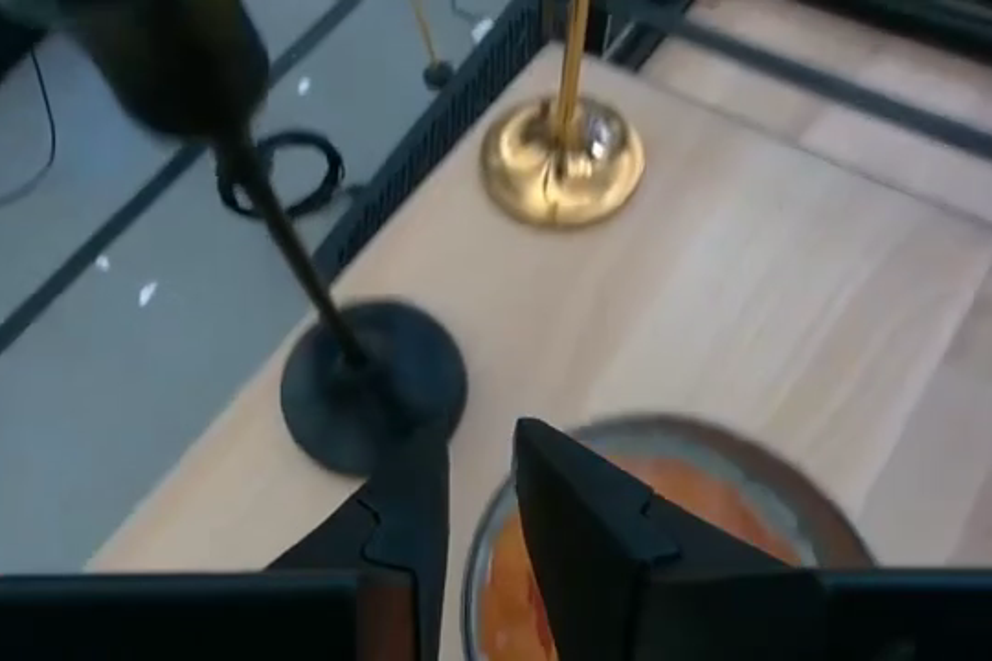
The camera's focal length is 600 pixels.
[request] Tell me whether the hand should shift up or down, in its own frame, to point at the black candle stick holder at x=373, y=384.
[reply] The gripper should go down.
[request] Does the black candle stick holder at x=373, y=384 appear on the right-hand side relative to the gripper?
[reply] No
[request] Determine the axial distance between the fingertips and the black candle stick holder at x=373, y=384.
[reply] Roughly 8.5 cm ahead of the tips.
